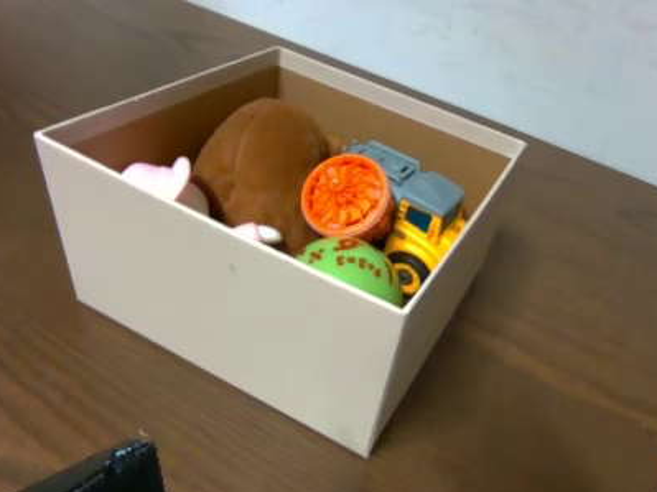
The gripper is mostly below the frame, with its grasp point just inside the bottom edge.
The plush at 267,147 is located 25.4 cm from the end effector's fingertips.
